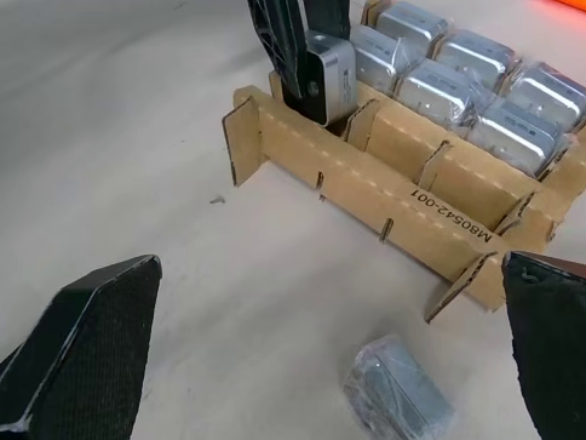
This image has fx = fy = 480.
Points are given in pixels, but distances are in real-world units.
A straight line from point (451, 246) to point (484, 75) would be 121 mm long.
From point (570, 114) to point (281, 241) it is 176 mm.
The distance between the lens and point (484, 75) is 289 mm.
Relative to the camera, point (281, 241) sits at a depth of 263 mm.
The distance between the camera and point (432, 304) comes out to 246 mm.
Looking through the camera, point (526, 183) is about 248 mm away.
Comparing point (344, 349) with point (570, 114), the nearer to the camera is point (344, 349).
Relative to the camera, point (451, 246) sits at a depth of 230 mm.
